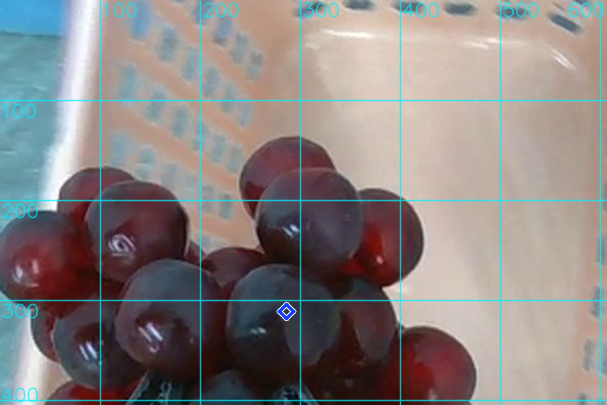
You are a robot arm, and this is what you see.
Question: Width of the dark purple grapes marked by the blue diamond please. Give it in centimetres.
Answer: 1.8 cm

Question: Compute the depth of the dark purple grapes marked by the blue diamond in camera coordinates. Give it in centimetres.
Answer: 12.0 cm

